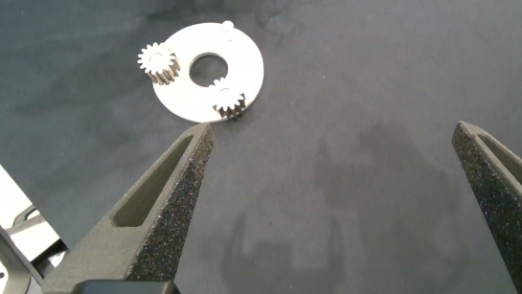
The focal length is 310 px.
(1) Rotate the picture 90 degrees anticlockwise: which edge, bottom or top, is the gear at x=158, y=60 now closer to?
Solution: bottom
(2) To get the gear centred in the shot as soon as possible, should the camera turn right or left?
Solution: left
